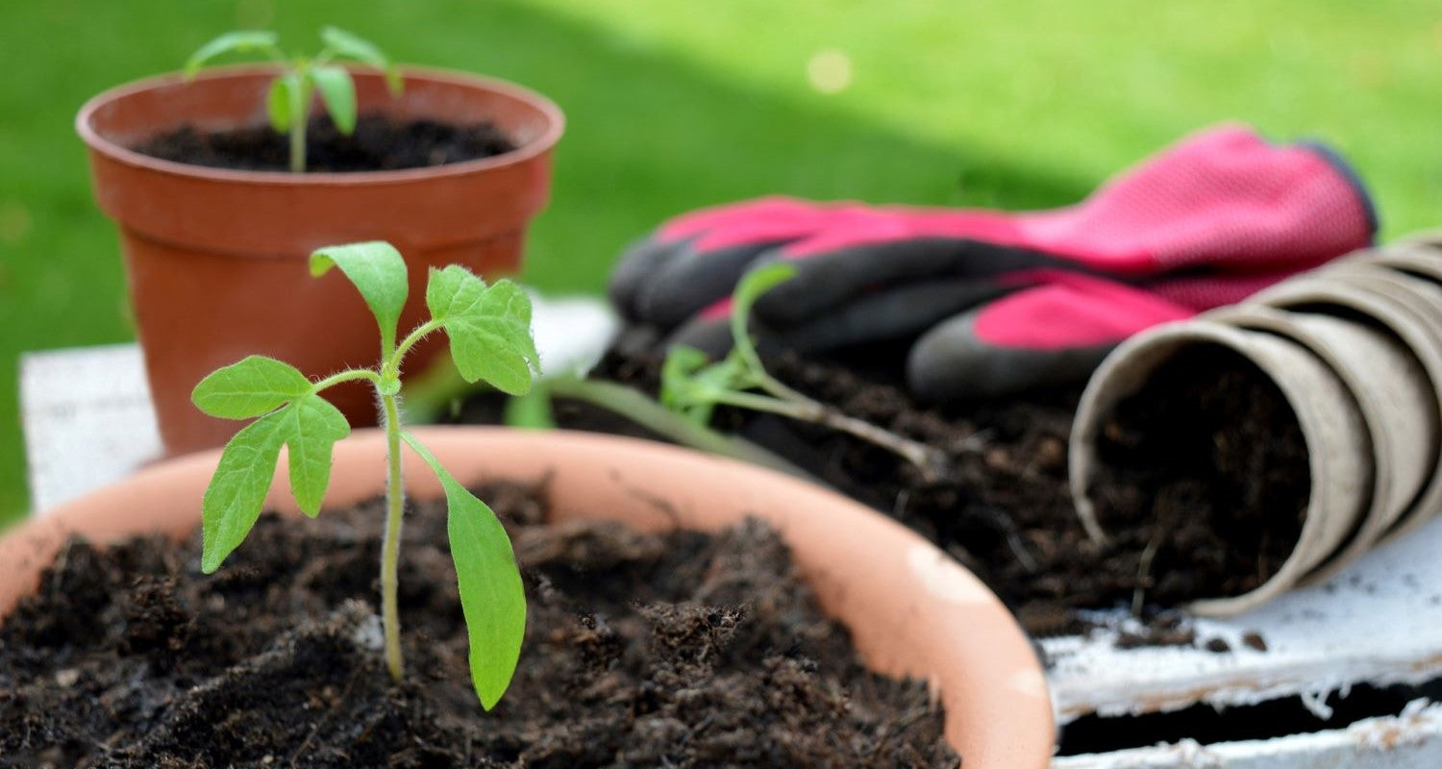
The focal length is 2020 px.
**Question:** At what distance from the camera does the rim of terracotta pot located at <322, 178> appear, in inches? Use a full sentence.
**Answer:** The distance from the camera to the rim of terracotta pot located at <322, 178> is 17.8 inches.

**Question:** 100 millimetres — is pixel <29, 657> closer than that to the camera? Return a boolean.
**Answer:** false

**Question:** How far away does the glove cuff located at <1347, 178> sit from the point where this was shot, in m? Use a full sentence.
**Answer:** In camera coordinates, the glove cuff located at <1347, 178> has a depth of 0.556 metres.

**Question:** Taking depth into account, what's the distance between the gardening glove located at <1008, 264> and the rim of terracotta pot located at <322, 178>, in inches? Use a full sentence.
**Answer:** A straight line from the gardening glove located at <1008, 264> to the rim of terracotta pot located at <322, 178> would be 7.5 inches long.

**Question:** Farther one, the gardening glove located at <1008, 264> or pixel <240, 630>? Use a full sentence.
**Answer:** In terms of distance to the camera, between the gardening glove located at <1008, 264> and pixel <240, 630> the larger belongs to the gardening glove located at <1008, 264>.

